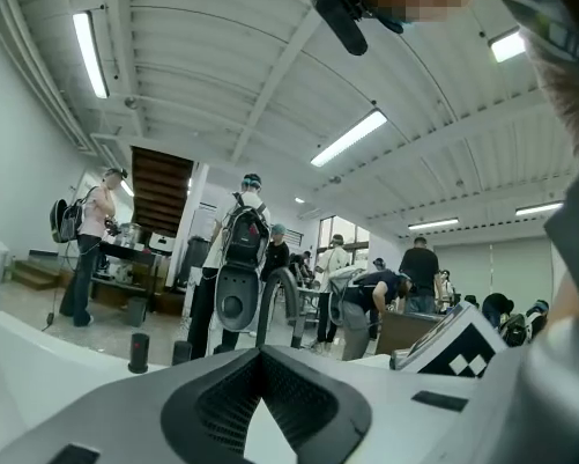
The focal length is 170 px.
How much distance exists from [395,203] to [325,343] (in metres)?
3.24

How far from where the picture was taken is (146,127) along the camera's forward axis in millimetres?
2125

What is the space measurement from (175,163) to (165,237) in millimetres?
1496

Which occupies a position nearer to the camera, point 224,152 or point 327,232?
point 224,152

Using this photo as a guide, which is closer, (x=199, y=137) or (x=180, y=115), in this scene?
(x=180, y=115)

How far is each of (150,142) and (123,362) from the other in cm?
333.6

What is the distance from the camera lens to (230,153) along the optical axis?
2.89 m

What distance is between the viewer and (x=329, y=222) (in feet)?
17.54

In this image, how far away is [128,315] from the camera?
1255 millimetres

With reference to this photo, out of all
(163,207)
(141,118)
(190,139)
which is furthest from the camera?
(163,207)

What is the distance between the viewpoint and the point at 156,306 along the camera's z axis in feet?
6.36

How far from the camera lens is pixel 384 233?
495.6 centimetres

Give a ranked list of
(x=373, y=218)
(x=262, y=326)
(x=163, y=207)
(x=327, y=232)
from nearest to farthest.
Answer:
(x=262, y=326)
(x=163, y=207)
(x=373, y=218)
(x=327, y=232)

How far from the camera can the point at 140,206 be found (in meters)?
3.23

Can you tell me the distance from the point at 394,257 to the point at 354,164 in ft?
11.51

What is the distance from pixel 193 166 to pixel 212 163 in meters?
0.63

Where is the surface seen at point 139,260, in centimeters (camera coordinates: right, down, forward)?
(-174.9, 29.7, 157.4)

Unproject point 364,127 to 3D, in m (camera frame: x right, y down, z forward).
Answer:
(0.831, -1.134, 1.756)

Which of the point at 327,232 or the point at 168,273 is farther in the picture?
the point at 327,232

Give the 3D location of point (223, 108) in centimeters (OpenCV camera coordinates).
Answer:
(-81.4, -168.6, 201.3)

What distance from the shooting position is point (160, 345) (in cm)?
114.2

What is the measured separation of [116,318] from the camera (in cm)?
124.5

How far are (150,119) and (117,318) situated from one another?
9.651ft
